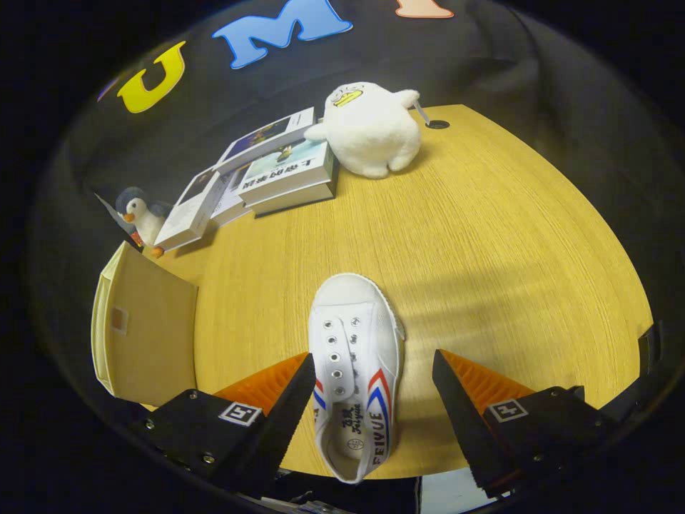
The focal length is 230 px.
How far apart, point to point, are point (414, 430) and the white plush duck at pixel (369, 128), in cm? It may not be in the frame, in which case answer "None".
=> 44 centimetres.
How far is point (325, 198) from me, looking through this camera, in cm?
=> 38 centimetres.
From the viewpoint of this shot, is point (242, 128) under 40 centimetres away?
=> Nope.
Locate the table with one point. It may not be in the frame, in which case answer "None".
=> (516, 250)
